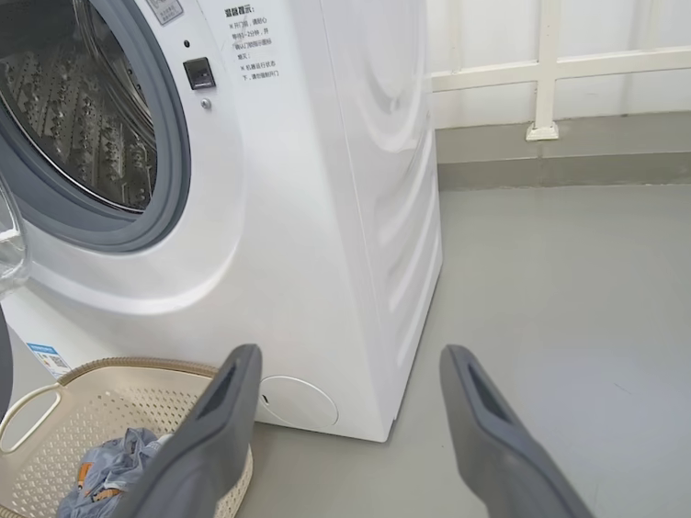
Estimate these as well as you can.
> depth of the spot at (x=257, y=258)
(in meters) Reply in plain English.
0.408 m from the camera.
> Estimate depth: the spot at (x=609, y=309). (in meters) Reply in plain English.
Roughly 0.669 m.
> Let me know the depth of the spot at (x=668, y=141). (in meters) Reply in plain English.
That's 0.946 m.
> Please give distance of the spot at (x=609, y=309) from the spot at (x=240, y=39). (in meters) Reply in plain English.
approx 0.623 m
